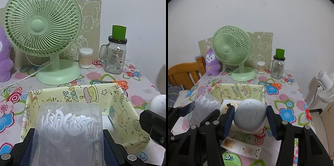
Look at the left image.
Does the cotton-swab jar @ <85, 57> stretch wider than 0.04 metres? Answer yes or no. Yes
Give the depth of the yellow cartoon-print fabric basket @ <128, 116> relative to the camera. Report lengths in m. 0.23
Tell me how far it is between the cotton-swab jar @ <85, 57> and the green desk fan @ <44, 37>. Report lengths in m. 0.23
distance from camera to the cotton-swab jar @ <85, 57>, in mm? 507
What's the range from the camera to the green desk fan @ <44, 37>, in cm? 31
